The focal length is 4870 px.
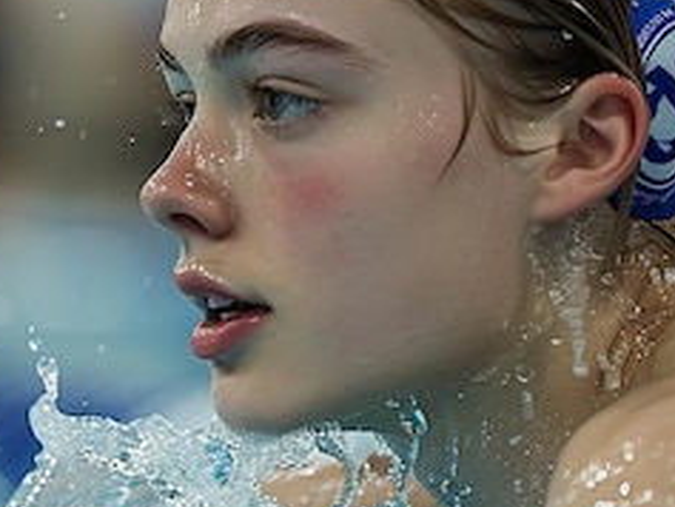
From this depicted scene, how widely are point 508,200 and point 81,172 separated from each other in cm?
1925

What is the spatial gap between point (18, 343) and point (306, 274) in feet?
32.6

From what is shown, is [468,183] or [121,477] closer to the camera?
[468,183]

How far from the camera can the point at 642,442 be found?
304 cm

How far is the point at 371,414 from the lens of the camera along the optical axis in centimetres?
362

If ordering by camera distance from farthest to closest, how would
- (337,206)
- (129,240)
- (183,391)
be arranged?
1. (129,240)
2. (183,391)
3. (337,206)

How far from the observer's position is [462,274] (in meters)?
3.49

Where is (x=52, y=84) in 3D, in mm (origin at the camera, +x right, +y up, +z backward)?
(-1296, 771, -22147)

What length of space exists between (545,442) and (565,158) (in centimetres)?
26

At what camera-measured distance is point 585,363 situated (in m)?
3.66

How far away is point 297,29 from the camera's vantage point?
3383 millimetres

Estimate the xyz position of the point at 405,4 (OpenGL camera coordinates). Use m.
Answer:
(0.05, 0.17, -3.42)

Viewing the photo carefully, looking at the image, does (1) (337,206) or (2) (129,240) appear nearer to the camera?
(1) (337,206)

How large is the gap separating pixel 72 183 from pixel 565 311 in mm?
18883

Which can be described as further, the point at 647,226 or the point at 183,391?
the point at 183,391

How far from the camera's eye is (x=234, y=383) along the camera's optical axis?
11.3ft

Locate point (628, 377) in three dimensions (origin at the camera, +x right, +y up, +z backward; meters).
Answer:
(0.22, -0.09, -3.65)

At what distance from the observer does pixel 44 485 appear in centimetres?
454

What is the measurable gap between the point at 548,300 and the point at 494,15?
0.27 metres

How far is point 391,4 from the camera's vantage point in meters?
3.41

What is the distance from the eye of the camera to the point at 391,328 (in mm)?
3430

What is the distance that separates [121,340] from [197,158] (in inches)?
411

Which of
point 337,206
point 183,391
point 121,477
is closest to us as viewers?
point 337,206
